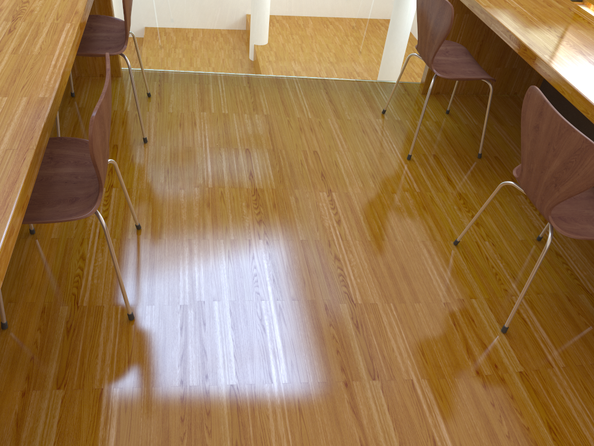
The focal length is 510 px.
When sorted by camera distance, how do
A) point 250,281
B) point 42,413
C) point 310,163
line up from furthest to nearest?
point 310,163 → point 250,281 → point 42,413

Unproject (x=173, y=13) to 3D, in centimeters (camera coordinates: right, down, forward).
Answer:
(-62, -105, 259)

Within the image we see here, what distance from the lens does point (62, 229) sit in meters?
1.85

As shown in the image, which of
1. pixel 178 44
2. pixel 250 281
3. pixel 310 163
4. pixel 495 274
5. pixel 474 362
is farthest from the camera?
pixel 178 44

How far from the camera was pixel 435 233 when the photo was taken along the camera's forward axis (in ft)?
6.66

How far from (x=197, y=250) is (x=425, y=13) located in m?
1.37

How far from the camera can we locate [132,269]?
5.72 feet

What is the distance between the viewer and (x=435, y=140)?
8.35ft

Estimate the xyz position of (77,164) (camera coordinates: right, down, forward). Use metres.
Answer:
(-0.66, -0.17, 1.54)

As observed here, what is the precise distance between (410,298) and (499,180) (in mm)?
901

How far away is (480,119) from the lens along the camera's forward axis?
2.75 meters

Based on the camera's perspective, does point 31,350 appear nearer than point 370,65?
Yes

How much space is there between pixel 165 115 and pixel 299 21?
86cm

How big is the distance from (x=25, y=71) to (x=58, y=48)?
6.4 inches

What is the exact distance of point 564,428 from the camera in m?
1.47

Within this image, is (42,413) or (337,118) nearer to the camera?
(42,413)

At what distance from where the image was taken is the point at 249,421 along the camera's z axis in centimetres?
139

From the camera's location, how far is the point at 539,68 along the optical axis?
1905 millimetres

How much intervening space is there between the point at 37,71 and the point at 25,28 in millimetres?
310

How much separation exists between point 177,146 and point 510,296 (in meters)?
1.50

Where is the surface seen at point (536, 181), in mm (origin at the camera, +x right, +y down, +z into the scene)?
(717, -124, 1538)

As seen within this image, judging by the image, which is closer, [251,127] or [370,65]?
[251,127]

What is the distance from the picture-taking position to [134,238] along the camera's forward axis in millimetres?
1851
